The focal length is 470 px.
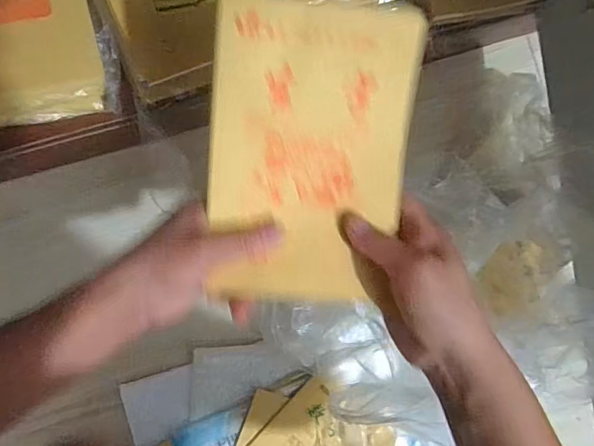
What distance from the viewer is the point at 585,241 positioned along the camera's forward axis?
49.3 cm

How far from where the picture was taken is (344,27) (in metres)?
0.295

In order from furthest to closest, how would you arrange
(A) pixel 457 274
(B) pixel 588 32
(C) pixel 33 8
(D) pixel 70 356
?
1. (B) pixel 588 32
2. (C) pixel 33 8
3. (A) pixel 457 274
4. (D) pixel 70 356

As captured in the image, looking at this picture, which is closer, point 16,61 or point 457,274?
point 457,274

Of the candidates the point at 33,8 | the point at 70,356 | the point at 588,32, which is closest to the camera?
the point at 70,356

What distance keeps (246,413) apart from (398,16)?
1.386 ft

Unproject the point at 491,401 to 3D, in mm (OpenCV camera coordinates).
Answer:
(113, 106, 279)

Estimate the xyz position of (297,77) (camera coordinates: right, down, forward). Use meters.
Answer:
(-0.001, -0.089, 0.294)

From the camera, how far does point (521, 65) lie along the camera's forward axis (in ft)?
2.096

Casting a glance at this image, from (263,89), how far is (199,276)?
127mm

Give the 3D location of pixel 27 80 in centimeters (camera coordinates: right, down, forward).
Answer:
(-22.2, -11.6, 37.2)

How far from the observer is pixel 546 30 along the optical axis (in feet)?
1.765

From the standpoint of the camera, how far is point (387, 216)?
0.327m

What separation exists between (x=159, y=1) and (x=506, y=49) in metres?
0.474

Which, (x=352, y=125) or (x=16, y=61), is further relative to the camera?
(x=16, y=61)

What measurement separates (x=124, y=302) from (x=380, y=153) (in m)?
0.194

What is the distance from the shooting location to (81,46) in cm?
38.3

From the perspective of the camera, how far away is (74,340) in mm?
264

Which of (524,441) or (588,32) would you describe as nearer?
(524,441)

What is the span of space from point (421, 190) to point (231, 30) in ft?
0.911

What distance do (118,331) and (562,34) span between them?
524 mm

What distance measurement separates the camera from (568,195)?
0.504 metres

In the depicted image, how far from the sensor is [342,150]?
1.046ft
